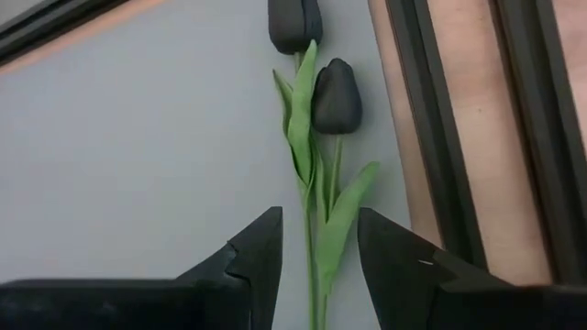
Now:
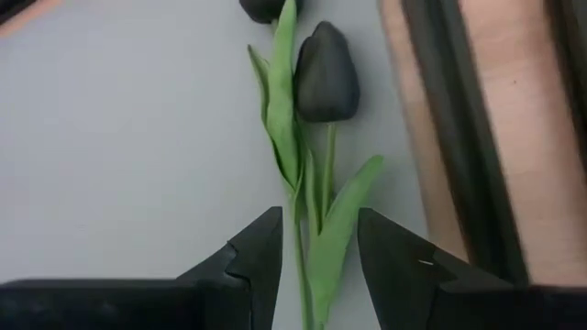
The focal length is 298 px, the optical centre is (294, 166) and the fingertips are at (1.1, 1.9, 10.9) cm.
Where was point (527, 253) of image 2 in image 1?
[486, 241]
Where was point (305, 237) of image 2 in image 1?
[314, 223]
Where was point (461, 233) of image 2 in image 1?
[437, 224]
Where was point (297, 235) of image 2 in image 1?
[307, 222]
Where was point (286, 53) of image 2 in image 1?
[308, 82]
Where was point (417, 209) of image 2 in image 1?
[403, 204]
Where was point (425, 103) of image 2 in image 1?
[411, 120]
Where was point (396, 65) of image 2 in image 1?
[391, 91]
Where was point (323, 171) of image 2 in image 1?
[331, 173]
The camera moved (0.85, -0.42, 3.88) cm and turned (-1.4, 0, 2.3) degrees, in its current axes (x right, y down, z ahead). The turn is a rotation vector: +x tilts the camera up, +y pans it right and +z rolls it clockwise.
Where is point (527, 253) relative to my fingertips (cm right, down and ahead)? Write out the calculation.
Match in image 1: (486, 241)
Lens distortion: small
Without the rotation = (486, 241) rotated by (1.4, 0, -2.3) degrees = (488, 226)
Disparity in x = 488 - 527 = -39 px
Pixels from centre = 488 - 294 = 194 px
Depth = (focal length · move right - pixels from centre · move ahead) / disparity = (298 · 0.85 - 194 · 3.88) / (-39) = (253.3 - 752.72) / (-39) = -499.42 / (-39) = 12.8 cm
Right of the camera ≈ 10.2 cm
Down from the camera ≈ 3.8 cm
Offset = (right, down, depth) - fingertips = (10.2, 3.8, 12.8) - (1.1, 1.9, 10.9) = (9.1, 1.9, 1.9) cm
Would closing now pinch that exact spot? no
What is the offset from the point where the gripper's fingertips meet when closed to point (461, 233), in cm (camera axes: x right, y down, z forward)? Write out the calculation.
Match in image 1: (437, 224)
Lens distortion: small
Without the rotation = (437, 224) rotated by (1.4, 0, -2.3) degrees = (438, 211)
Disparity in x = 438 - 461 = -23 px
Pixels from centre = 438 - 294 = 144 px
Depth = (focal length · move right - pixels from centre · move ahead) / disparity = (298 · 0.85 - 144 · 3.88) / (-23) = (253.3 - 558.72) / (-23) = -305.42 / (-23) = 13.3 cm
Right of the camera = (x - centre x) · depth / focal length = (461 - 294) · 13.3 / 298 = 7.5 cm
Down from the camera = (y - centre y) · depth / focal length = (233 - 166) · 13.3 / 298 = 3.0 cm
Offset = (right, down, depth) - fingertips = (7.5, 3.0, 13.3) - (1.1, 1.9, 10.9) = (6.4, 1.1, 2.4) cm
Would closing now pinch that exact spot? no
